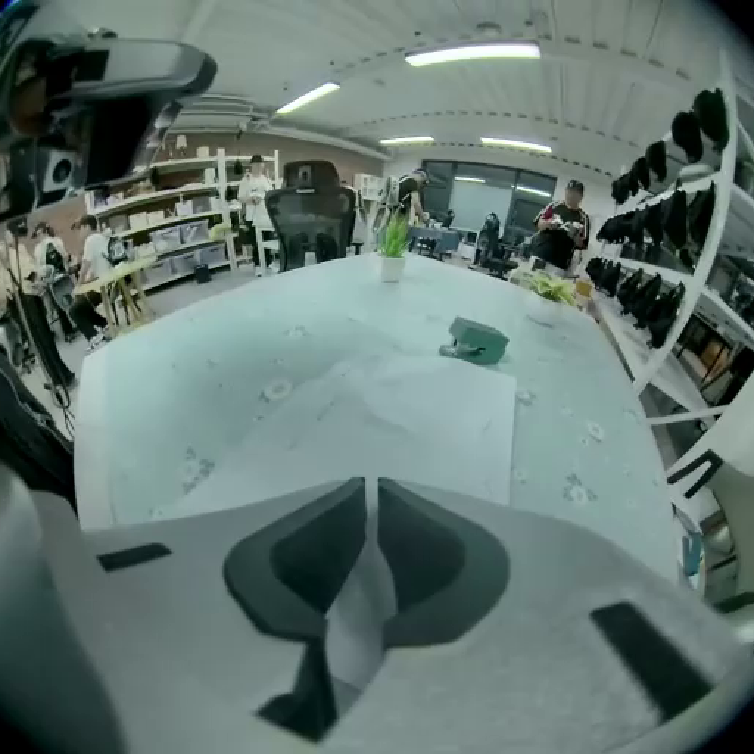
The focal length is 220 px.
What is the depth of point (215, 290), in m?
2.58
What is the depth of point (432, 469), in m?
0.12
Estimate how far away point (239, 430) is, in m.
0.13
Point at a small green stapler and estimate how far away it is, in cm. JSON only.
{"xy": [477, 343], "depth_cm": 19.1}
